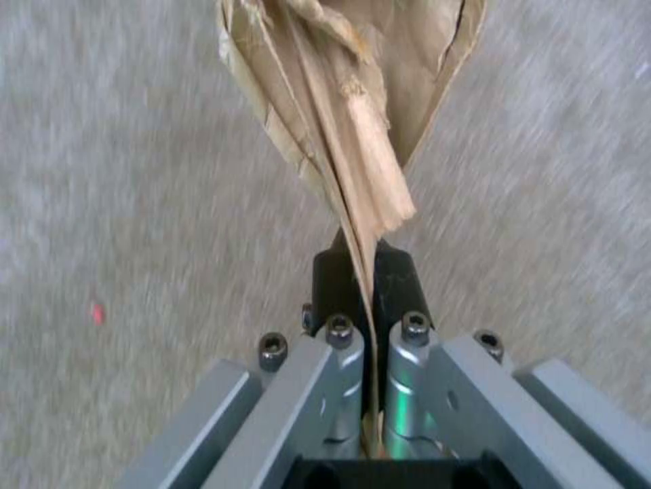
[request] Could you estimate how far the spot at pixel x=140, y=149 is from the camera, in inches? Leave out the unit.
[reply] 7.8
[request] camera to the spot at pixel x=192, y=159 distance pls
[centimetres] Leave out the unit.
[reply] 20.2
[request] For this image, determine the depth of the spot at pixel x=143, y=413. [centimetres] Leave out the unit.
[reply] 18.8
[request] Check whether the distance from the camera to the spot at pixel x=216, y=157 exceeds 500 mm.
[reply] no
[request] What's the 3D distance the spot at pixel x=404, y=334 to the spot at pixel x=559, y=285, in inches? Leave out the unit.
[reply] 7.5
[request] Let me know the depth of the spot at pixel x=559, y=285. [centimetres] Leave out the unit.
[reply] 22.5
